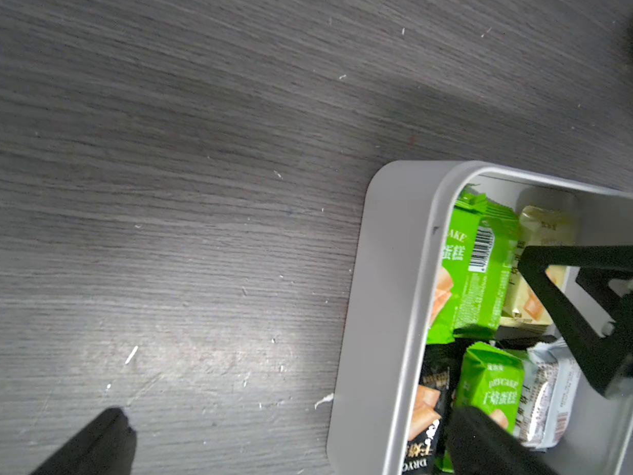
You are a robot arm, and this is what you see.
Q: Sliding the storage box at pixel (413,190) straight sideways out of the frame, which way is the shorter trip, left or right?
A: right
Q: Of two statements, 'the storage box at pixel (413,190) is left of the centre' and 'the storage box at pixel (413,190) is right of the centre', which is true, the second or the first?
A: the second
